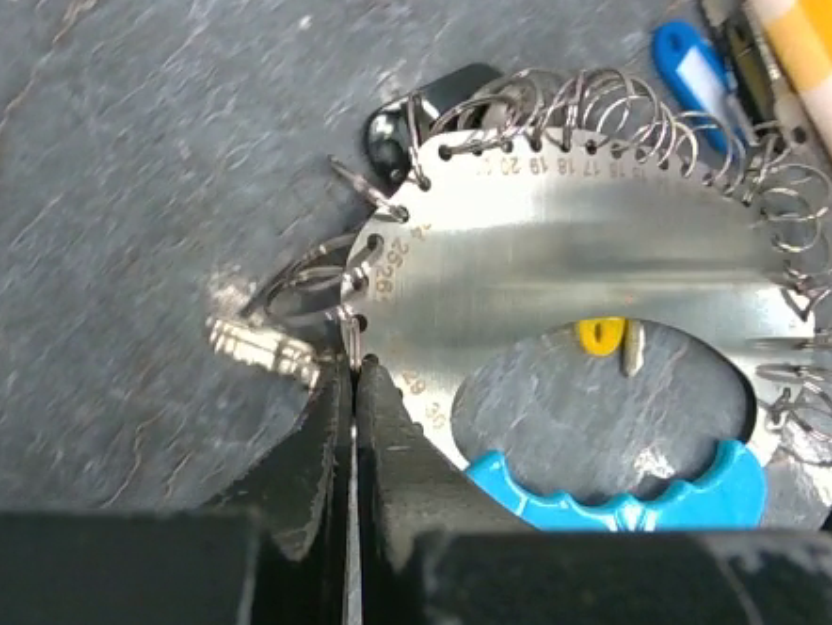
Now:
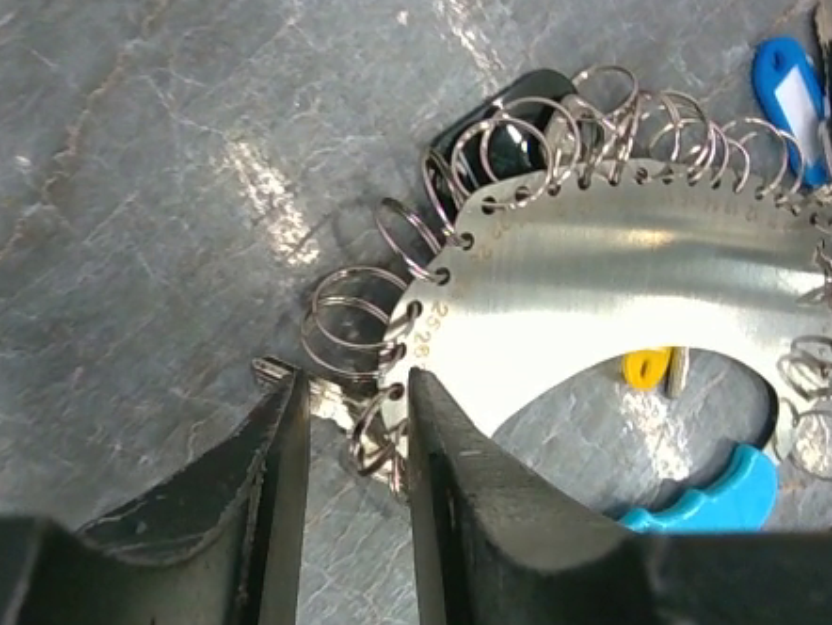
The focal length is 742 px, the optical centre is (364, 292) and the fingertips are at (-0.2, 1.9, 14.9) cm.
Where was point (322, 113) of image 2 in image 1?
[237, 113]
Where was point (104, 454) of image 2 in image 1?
[45, 463]
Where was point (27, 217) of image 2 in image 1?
out of view
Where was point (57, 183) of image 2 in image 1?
out of view
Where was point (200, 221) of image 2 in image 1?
[126, 220]
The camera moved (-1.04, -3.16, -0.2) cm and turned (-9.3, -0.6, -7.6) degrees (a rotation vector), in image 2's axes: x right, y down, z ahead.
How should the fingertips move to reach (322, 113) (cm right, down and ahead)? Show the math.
In image 1: (237, 113)
Lens distortion: small
Corrected for the turn = (237, 113) rotated by (9.3, 0.6, 7.6) degrees = (272, -36)
Parallax in y = -36 - 113 = -149 px
Pixels from centre = -36 - 292 = -328 px
Depth = (focal length * move down - pixels from centre * move ahead) / parallax = (742 * (-3.16) - (-328) * (-0.2)) / (-149) = (-2344.72 - 65.6) / (-149) = -2410.32 / (-149) = 16.2 cm
Right of the camera = (x - centre x) * depth / focal length = (322 - 364) * 16.2 / 742 = -0.9 cm
Down from the camera = (y - centre y) * depth / focal length = (113 - 292) * 16.2 / 742 = -3.9 cm
From the fingertips = (right, down, depth) - fingertips = (-0.9, -3.9, 16.2) - (-0.2, 1.9, 14.9) = (-0.7, -5.8, 1.3) cm
Would closing now pinch that exact spot? no
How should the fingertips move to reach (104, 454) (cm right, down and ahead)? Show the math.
In image 1: (45, 463)
Lens distortion: small
Corrected for the turn = (45, 463) rotated by (9.3, 0.6, 7.6) degrees = (49, 298)
Parallax in y = 298 - 454 = -156 px
Pixels from centre = 298 - 292 = 6 px
Depth = (focal length * move down - pixels from centre * move ahead) / parallax = (742 * (-3.16) - 6 * (-0.2)) / (-156) = (-2344.72 - (-1.2)) / (-156) = -2343.52 / (-156) = 15.0 cm
Right of the camera = (x - centre x) * depth / focal length = (104 - 364) * 15.0 / 742 = -5.3 cm
Down from the camera = (y - centre y) * depth / focal length = (454 - 292) * 15.0 / 742 = 3.3 cm
From the fingertips = (right, down, depth) - fingertips = (-5.3, 3.3, 15.0) - (-0.2, 1.9, 14.9) = (-5.1, 1.4, 0.1) cm
Would closing now pinch that exact spot? no
